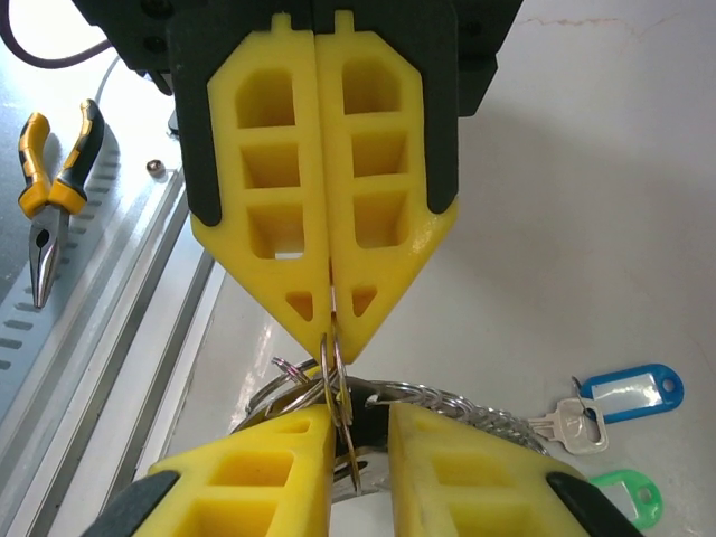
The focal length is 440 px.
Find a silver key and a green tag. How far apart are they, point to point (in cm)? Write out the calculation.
Silver key: at (565, 425), depth ≈ 20.1 cm
Green tag: at (630, 489), depth ≈ 18.6 cm
Difference in the image plane ≈ 3.0 cm
Depth difference = 20.1 − 18.6 = 1.5 cm
Total distance = √(difference in the image plane² + depth difference²) = √(3.0² + 1.5²) = 3.4 cm
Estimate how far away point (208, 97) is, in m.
0.08
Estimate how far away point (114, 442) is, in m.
0.21
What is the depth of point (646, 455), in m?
0.19
